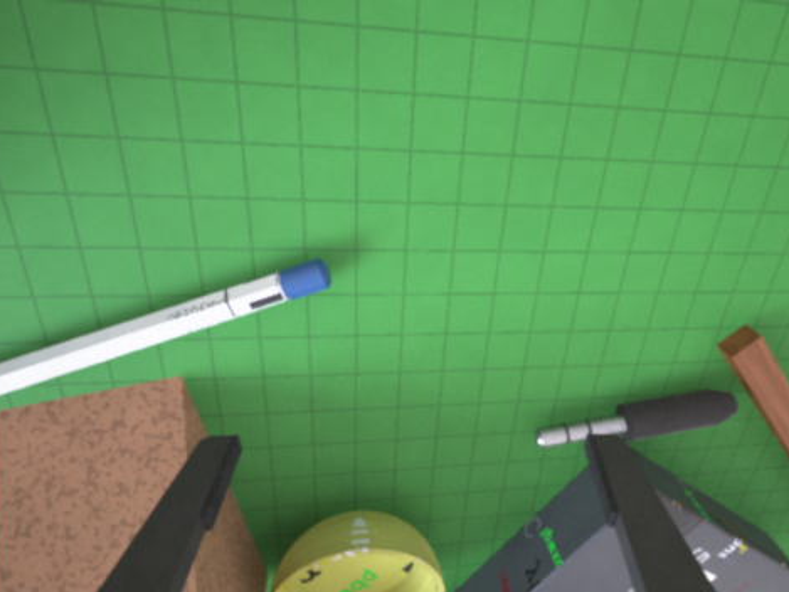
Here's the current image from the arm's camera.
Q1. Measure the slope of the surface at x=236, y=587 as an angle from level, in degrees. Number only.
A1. 90

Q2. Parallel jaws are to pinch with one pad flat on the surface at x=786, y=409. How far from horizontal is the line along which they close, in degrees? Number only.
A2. 90

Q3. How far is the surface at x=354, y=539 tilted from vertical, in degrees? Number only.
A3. 4

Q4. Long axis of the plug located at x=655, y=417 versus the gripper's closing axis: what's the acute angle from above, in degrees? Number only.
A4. 5

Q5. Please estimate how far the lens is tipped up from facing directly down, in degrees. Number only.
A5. 27

